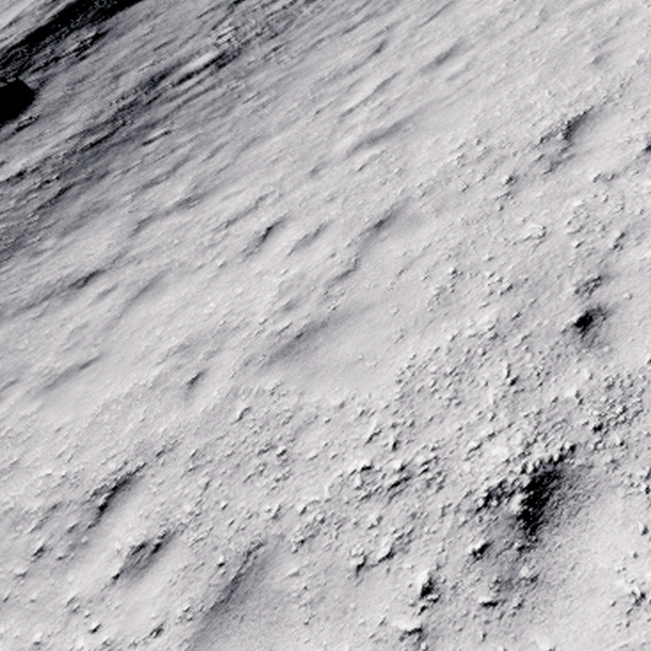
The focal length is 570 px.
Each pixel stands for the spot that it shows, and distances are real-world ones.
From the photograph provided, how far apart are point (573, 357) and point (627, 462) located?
0.92 meters

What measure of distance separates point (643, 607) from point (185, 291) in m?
6.82

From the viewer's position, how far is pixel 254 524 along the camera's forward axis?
14.1 feet

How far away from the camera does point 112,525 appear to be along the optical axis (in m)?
5.24

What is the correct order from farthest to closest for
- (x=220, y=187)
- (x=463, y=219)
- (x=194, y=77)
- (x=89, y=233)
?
(x=194, y=77), (x=89, y=233), (x=220, y=187), (x=463, y=219)

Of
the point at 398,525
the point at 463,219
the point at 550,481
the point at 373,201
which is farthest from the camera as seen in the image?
the point at 373,201

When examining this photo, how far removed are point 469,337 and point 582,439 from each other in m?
1.38

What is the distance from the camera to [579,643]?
2.59 metres

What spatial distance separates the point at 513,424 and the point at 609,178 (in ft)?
8.85

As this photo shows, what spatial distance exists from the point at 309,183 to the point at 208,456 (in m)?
4.89

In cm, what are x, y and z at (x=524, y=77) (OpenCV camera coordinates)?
(256, -313, 738)

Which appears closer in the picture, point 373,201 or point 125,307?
point 373,201

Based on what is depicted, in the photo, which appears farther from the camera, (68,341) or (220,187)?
(220,187)

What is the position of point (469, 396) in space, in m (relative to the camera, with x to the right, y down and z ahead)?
(1.07, 0.54, 4.08)

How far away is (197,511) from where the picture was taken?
476 cm

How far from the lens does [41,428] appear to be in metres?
7.29

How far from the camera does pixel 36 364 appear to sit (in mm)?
8883

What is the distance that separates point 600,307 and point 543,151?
2.51 metres

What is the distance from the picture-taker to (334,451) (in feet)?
14.5

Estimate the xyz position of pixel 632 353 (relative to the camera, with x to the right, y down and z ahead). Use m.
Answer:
(2.02, 0.20, 3.60)

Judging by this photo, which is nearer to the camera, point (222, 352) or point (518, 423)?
point (518, 423)

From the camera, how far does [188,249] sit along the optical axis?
30.2 ft

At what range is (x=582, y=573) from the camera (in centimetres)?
280
